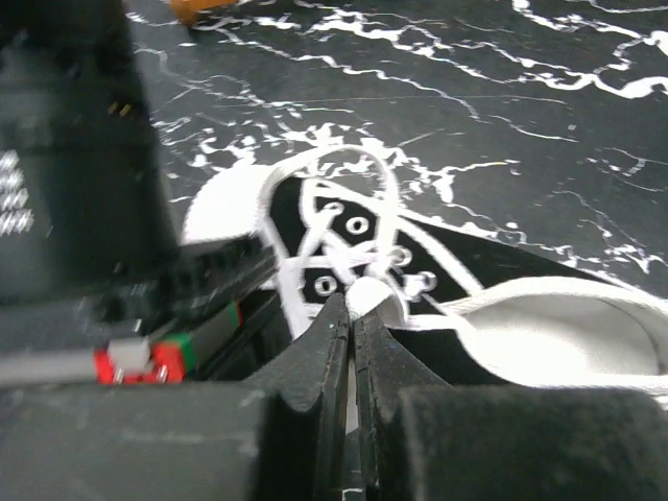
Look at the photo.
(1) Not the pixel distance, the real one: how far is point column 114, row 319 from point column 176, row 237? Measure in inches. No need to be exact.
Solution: 2
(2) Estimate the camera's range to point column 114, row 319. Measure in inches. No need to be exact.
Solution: 4
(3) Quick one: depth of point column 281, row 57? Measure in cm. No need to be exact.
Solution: 33
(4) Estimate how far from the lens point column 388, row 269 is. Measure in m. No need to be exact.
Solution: 0.18
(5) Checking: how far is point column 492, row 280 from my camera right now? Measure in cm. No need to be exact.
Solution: 18
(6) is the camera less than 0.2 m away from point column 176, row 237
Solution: Yep
